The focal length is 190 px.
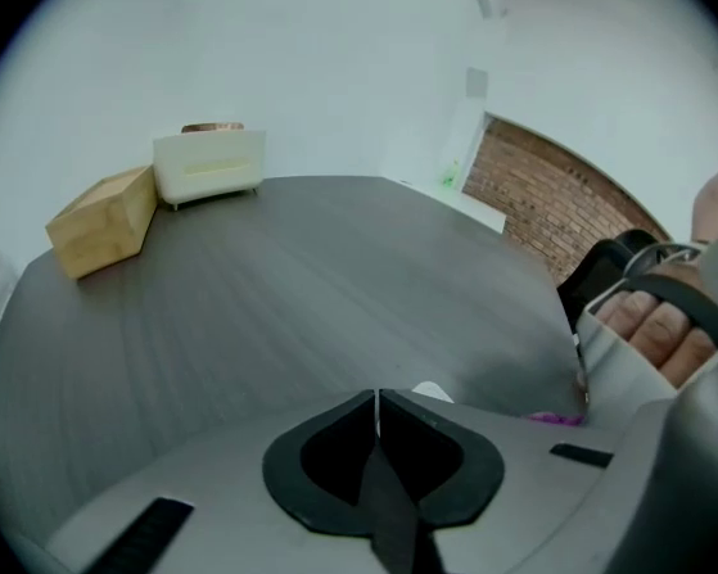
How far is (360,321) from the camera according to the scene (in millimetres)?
172

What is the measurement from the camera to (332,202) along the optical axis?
15.98 inches

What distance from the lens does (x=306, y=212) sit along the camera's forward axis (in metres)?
0.335

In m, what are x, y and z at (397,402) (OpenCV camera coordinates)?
(0.018, 0.056, 0.083)

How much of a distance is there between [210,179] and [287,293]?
11.47 inches

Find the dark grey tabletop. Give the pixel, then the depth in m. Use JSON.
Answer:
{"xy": [279, 293], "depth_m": 0.178}

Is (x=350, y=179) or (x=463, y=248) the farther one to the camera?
(x=350, y=179)

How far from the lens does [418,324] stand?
7.24 inches

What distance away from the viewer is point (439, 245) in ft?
1.151

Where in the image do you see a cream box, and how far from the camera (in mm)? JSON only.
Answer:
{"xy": [211, 166], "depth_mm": 262}

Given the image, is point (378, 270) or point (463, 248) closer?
point (378, 270)

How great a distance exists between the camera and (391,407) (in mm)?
87

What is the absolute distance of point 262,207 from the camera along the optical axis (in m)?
0.322

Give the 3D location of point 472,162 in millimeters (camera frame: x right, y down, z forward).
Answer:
(881, -1010, 1259)

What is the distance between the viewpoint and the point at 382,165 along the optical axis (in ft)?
2.561

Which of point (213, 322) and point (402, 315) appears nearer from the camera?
point (213, 322)

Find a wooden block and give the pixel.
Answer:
(103, 220)

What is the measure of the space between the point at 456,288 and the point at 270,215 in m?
0.313

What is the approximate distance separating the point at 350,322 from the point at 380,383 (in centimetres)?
5.9

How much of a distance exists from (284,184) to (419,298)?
0.451 metres
